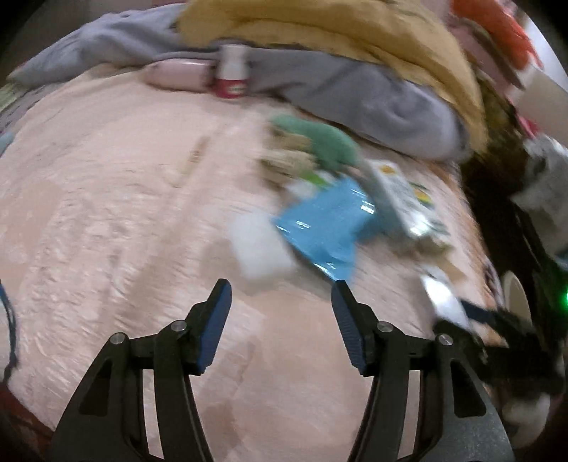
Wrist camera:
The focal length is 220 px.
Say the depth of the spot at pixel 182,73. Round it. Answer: around 29 centimetres
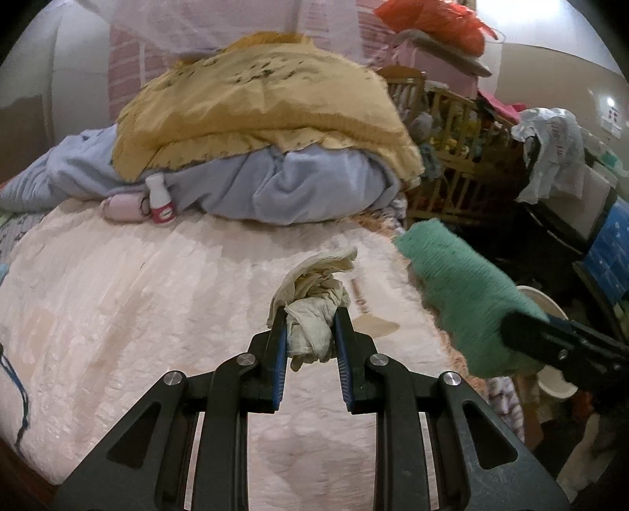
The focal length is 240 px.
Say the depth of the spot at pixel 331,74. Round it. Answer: around 39 centimetres
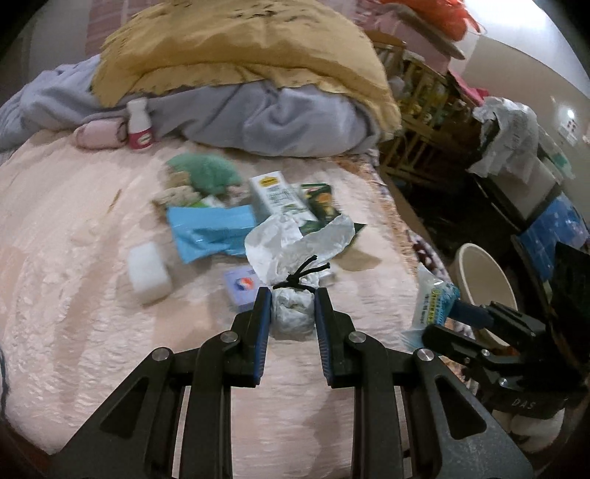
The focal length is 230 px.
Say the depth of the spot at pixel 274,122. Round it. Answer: around 32 centimetres
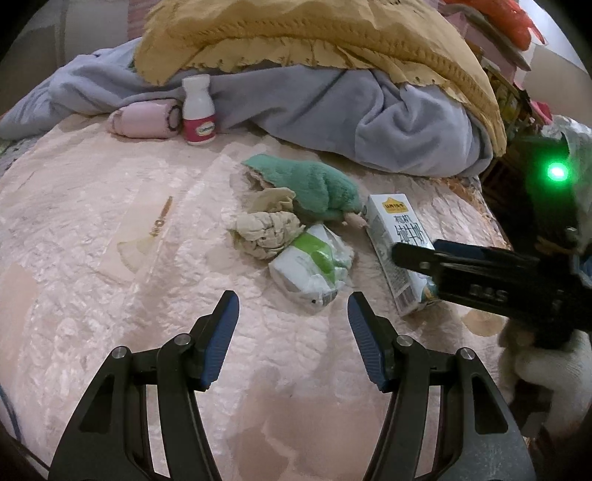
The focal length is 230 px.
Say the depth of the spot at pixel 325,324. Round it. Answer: around 17 centimetres
